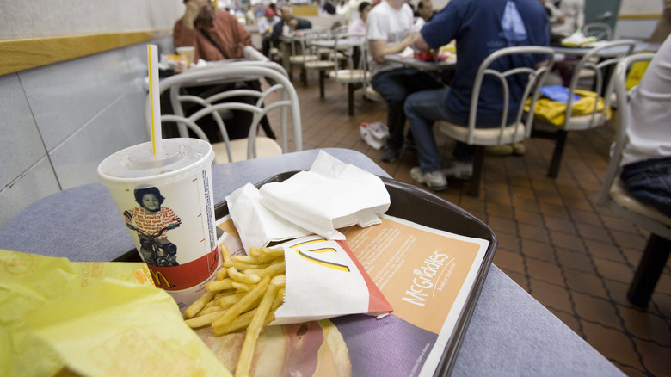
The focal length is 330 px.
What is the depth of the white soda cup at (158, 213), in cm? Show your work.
Opposite edges: (182, 138), (182, 309)
Real span ≈ 25.2 cm
Span in pixels = 309 - 138 = 171 px
Distance from the camera = focal length * real span / span in pixels = 330 * 25.2 / 171 = 48.6 cm
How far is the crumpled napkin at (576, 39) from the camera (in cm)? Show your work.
Opposite edges: (561, 44), (597, 38)
Real span ≈ 36.9 cm
Span in pixels = sqrt((597 - 561)^2 + (44 - 38)^2) = 36 px
Distance from the camera = focal length * real span / span in pixels = 330 * 36.9 / 36 = 338.2 cm
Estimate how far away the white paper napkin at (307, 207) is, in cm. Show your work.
Opposite edges: (241, 242), (381, 179)
Real span ≈ 30.2 cm
Span in pixels = sqrt((381 - 241)^2 + (242 - 179)^2) = 154 px
Distance from the camera = focal length * real span / span in pixels = 330 * 30.2 / 154 = 64.7 cm
